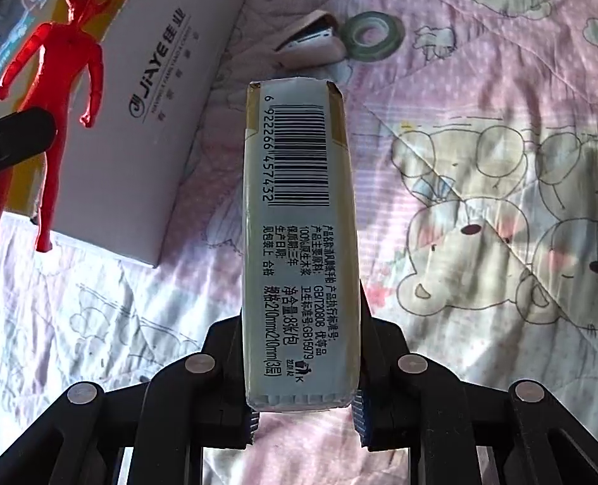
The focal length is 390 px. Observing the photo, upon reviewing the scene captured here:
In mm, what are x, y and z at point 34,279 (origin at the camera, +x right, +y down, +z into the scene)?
(-303, 53, 375)

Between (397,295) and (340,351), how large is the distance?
6.41 inches

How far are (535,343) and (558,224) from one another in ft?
0.235

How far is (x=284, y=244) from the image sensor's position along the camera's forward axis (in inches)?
3.09

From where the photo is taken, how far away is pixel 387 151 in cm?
25.3

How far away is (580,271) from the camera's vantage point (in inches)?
7.33

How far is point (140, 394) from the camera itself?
0.252 ft

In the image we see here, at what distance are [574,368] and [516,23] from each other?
0.251 m

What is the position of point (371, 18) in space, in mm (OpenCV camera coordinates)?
(62, -185, 284)

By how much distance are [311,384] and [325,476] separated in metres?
0.187

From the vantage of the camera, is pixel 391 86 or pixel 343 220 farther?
pixel 391 86

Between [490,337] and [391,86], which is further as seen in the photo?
[391,86]

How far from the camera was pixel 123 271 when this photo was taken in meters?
0.320

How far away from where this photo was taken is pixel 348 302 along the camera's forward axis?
0.253 ft

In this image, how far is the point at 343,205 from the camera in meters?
0.083

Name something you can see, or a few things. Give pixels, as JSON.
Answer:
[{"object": "shiny film-wrapped tissue pack", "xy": [300, 237]}]

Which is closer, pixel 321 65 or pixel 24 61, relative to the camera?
pixel 24 61

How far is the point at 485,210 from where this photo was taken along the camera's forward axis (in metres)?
0.218
